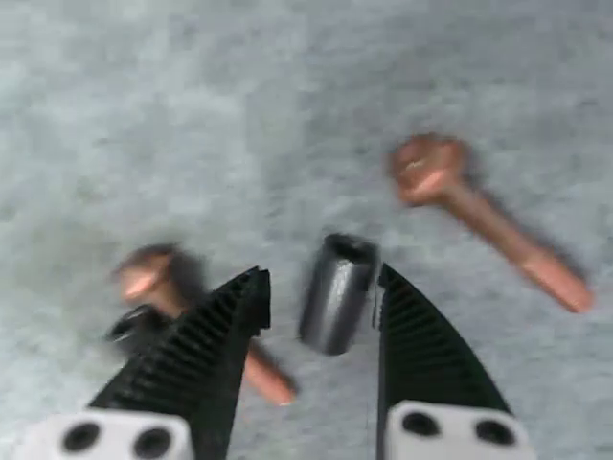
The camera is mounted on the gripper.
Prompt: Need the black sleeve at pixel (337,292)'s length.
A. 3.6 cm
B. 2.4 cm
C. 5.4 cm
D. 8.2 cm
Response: A

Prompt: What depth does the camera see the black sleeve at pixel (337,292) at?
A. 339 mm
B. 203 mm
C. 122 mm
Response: C

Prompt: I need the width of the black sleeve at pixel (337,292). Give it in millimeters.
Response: 17 mm

